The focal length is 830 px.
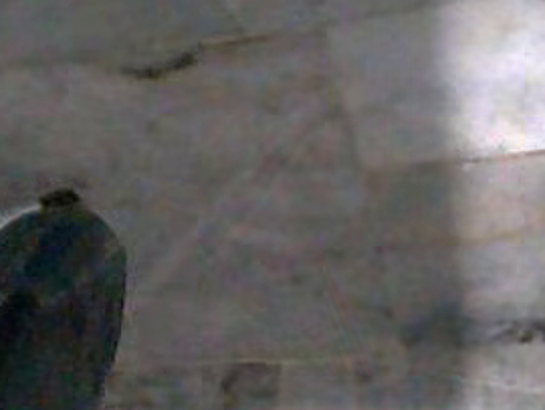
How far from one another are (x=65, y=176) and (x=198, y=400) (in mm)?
262

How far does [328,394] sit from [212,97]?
0.298 metres

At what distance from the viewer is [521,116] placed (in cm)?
68.4

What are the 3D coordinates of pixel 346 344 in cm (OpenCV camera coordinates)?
(6.2, 11.6, 67.5)

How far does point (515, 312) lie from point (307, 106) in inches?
10.28

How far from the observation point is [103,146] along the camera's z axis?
804 millimetres

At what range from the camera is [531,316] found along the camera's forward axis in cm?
63.7

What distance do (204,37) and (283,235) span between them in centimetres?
22.1

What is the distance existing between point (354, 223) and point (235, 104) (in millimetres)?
167

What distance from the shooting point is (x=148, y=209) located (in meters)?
0.766

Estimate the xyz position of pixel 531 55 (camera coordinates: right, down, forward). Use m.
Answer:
(0.226, -0.130, 0.696)

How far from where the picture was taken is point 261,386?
687 millimetres

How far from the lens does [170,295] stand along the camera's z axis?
73.3 cm

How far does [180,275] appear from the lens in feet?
2.413

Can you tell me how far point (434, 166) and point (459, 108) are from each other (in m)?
0.057

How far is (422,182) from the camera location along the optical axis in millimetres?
692

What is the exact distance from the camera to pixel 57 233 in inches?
3.59

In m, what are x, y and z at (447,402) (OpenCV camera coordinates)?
(0.139, 0.158, 0.639)
